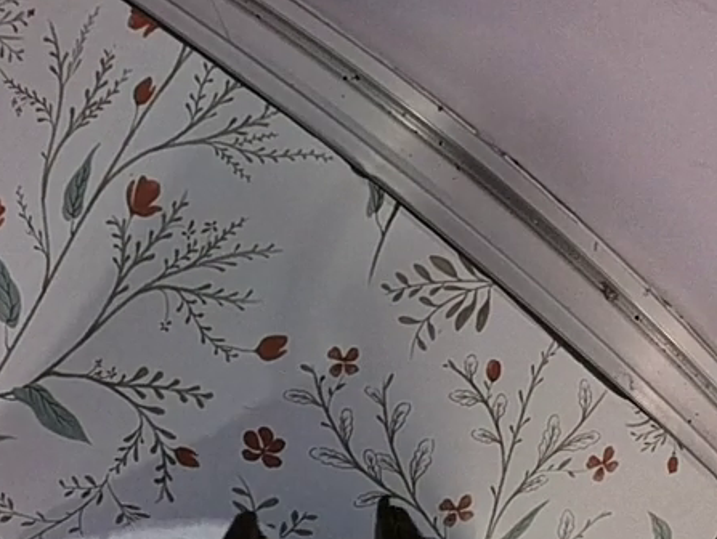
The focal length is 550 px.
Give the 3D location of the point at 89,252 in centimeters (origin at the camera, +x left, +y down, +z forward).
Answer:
(10.4, -0.6, 19.4)

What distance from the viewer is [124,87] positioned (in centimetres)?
19.3

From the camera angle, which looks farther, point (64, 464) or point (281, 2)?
point (281, 2)

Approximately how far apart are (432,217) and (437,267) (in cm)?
2.0

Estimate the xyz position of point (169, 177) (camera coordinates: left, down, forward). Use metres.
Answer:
(0.071, -0.034, 0.194)

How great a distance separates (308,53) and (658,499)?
24.6cm

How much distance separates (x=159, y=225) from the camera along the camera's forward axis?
19.4 cm

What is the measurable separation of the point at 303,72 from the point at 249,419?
5.62 inches

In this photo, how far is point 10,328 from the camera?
0.195 metres

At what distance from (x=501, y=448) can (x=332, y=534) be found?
2.89 inches

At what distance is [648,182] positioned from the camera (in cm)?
18.8

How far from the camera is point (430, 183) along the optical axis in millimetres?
211

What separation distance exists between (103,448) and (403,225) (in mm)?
148

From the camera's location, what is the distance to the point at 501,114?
21.3 cm

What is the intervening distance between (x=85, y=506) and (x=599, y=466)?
0.213 m

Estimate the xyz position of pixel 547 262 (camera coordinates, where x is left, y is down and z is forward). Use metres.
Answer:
(-0.080, -0.003, 0.222)

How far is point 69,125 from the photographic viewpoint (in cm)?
19.3

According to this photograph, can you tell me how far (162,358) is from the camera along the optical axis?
0.196 m

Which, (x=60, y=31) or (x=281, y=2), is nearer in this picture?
(x=60, y=31)

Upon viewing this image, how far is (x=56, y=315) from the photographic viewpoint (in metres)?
0.195
